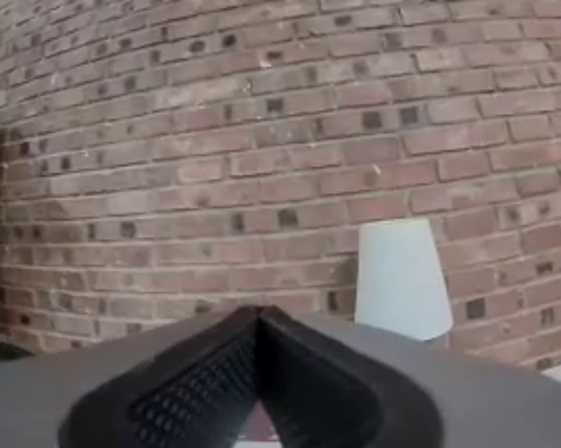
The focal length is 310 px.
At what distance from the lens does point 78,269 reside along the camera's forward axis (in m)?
0.697

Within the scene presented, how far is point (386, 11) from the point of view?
58.0cm

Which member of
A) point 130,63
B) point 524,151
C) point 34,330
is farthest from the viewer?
point 34,330

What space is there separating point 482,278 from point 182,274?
0.616m

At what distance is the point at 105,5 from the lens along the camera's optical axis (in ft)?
2.154

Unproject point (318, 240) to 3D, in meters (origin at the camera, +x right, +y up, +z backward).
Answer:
(0.074, -0.034, -0.627)

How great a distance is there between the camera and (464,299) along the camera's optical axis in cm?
60.0

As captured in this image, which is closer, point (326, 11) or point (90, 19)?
point (326, 11)

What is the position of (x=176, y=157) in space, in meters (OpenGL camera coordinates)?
(-0.228, 0.141, -0.652)

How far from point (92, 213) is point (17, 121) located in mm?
407

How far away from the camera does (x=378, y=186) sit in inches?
23.93

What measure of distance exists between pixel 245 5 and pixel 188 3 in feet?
0.494

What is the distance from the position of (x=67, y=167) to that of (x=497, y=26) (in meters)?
1.099

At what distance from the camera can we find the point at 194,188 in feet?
2.135

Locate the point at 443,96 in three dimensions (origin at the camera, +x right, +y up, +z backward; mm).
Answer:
(344, 251, -581)

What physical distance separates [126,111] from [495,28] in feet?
2.931

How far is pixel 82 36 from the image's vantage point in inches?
26.34

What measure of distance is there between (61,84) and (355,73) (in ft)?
2.519

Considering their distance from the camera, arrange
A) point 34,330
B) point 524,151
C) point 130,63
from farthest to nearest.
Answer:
point 34,330 → point 130,63 → point 524,151

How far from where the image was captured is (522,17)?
0.540 metres

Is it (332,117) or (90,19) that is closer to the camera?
(332,117)

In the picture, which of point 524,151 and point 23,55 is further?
point 23,55

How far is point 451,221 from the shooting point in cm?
59.5
